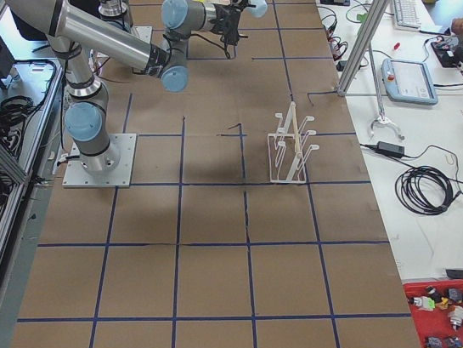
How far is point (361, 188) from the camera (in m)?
1.16
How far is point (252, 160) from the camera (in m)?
1.23
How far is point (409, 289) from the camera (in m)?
1.03
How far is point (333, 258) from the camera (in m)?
1.03
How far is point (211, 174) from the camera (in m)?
1.21
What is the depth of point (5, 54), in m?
2.26
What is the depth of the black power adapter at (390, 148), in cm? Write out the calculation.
Physical size ≈ 11.7 cm
Edges: (376, 146), (404, 151)
Size in the image = √((404 − 376)² + (151 − 146)²) = 28 px
Focal length ≈ 310 px
Depth = focal length × physical size ÷ size in the image = 310 × 11.7 ÷ 28 = 129.5 cm
